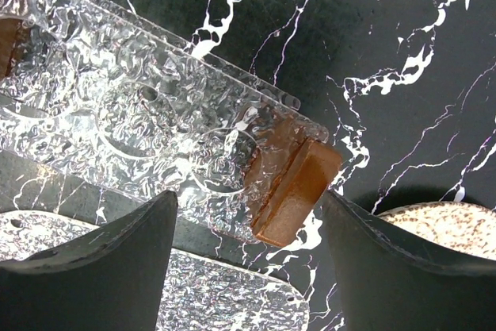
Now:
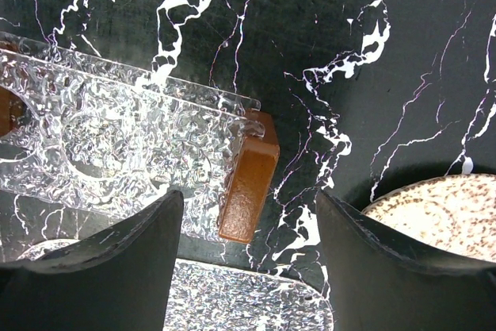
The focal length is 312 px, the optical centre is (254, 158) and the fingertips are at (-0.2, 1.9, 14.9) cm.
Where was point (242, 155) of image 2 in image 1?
[306, 159]
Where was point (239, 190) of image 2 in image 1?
[293, 194]
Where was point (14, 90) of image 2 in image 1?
[56, 35]
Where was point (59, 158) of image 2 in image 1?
[91, 125]
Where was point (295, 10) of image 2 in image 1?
[353, 16]
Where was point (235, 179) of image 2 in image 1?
[293, 183]
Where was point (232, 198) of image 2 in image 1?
[284, 201]
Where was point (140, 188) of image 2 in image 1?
[181, 174]
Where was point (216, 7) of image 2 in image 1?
out of view
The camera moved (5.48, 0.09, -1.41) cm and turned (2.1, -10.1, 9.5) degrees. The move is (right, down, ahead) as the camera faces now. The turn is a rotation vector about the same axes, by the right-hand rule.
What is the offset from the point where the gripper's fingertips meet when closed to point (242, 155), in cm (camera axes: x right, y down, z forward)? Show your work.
Same point in image 1: (306, 159)
Lens distortion: small
Corrected for the turn = (306, 159) rotated by (-2.1, 10.1, -9.5) degrees = (365, 157)
Disparity in x = 365 - 242 = 123 px
Pixels from centre = 365 - 254 = 111 px
Depth = (focal length * move right - pixels from centre * move ahead) / disparity = (312 * 5.48 - 111 * (-1.41)) / 123 = (1709.76 - (-156.51)) / 123 = 1866.27 / 123 = 15.2 cm
Right of the camera = (x - centre x) * depth / focal length = (242 - 254) * 15.2 / 312 = -0.6 cm
Down from the camera = (y - centre y) * depth / focal length = (155 - 158) * 15.2 / 312 = -0.1 cm
From the fingertips = (right, down, depth) - fingertips = (-0.6, -0.1, 15.2) - (-0.2, 1.9, 14.9) = (-0.4, -2.0, 0.3) cm
Would closing now pinch that exact spot? no
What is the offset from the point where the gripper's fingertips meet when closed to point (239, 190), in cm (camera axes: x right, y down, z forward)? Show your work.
Same point in image 1: (293, 194)
Lens distortion: small
Corrected for the turn = (293, 194) rotated by (-2.1, 10.1, -9.5) degrees = (358, 195)
Disparity in x = 358 - 239 = 119 px
Pixels from centre = 358 - 254 = 104 px
Depth = (focal length * move right - pixels from centre * move ahead) / disparity = (312 * 5.48 - 104 * (-1.41)) / 119 = (1709.76 - (-146.64)) / 119 = 1856.4 / 119 = 15.6 cm
Right of the camera = (x - centre x) * depth / focal length = (239 - 254) * 15.6 / 312 = -0.8 cm
Down from the camera = (y - centre y) * depth / focal length = (190 - 158) * 15.6 / 312 = 1.6 cm
From the fingertips = (right, down, depth) - fingertips = (-0.8, 1.6, 15.6) - (-0.2, 1.9, 14.9) = (-0.6, -0.3, 0.7) cm
Would closing now pinch that exact spot? maybe
